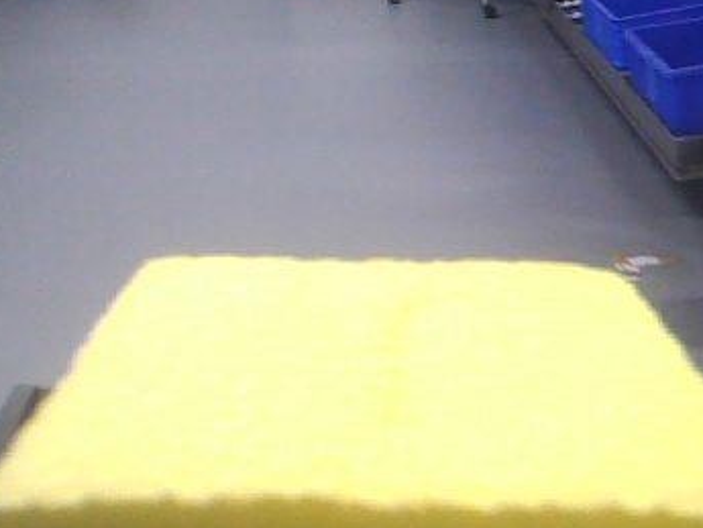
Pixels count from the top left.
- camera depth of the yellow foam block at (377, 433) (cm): 8
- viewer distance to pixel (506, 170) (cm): 258
